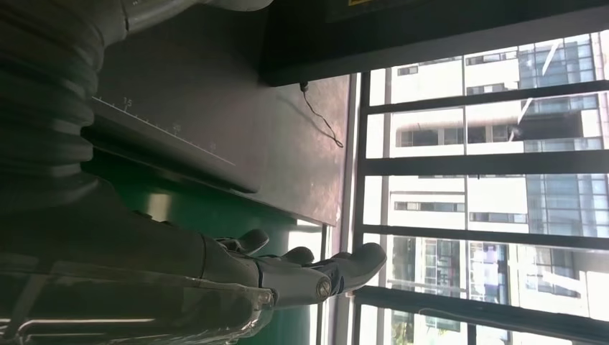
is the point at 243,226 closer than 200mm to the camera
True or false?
False.

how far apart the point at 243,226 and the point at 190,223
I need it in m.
They're about 0.103m apart.

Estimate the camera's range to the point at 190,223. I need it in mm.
Approximately 376mm.

